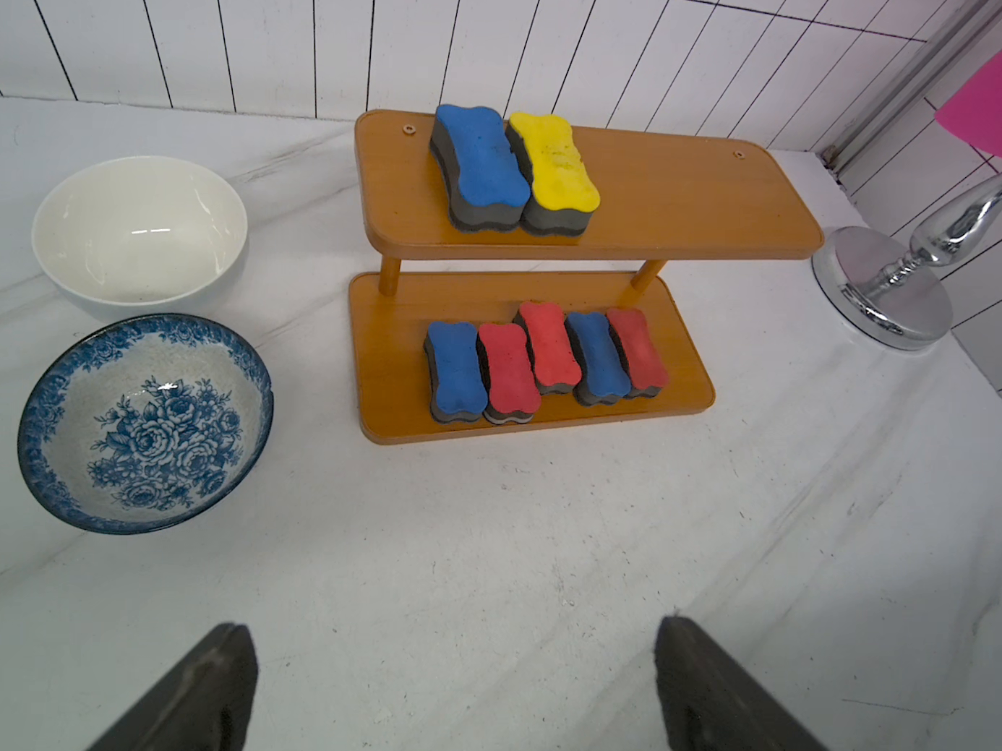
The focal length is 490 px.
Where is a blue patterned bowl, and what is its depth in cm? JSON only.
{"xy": [149, 410], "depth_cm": 29.8}
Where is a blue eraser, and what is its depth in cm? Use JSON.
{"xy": [606, 384], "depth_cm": 36.0}
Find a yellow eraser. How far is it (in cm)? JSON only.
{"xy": [563, 188], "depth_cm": 24.8}
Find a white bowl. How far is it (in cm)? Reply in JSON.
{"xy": [139, 230], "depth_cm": 34.3}
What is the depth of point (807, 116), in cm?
64.9
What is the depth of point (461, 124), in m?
0.254
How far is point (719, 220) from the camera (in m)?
0.293
